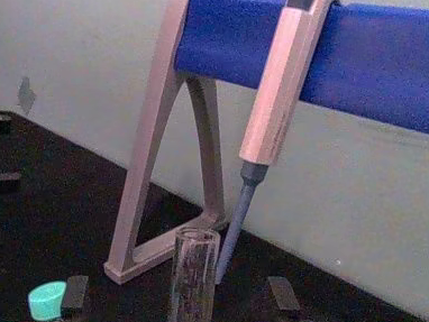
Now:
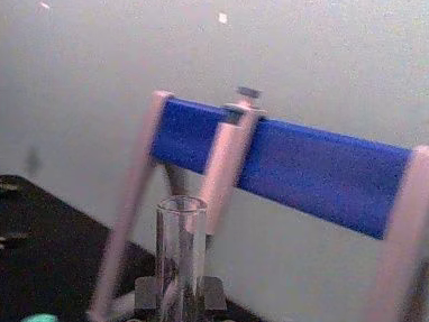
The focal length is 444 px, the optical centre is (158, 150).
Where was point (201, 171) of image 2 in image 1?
[248, 81]
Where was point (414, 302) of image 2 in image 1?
out of view
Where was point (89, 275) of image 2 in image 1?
[100, 221]
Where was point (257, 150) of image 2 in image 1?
[332, 48]
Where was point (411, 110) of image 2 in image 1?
out of view
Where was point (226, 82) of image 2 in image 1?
out of view
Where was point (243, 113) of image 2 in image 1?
out of view
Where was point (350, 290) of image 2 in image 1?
out of view
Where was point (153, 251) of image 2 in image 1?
[172, 191]
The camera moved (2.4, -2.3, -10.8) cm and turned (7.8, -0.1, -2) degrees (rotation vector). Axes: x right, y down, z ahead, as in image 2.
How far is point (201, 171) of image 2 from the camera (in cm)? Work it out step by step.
Same point in image 1: (248, 81)
Lens distortion: small
Without the rotation = (248, 81) rotated by (-7.8, 0.1, 2) degrees = (249, 145)
Shift in x = 249 - 201 = 48 px
Pixels from centre = 249 - 158 = 91 px
Depth = (focal length * move right - pixels from centre * move ahead) / shift = (444 * 2.4 - 91 * (-10.8)) / 48 = (1065.6 - (-982.8)) / 48 = 2048.4 / 48 = 42.7 cm
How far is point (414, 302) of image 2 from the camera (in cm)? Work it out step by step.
Same point in image 1: out of view, so can't triangulate
Depth by eye: about 36.4 cm
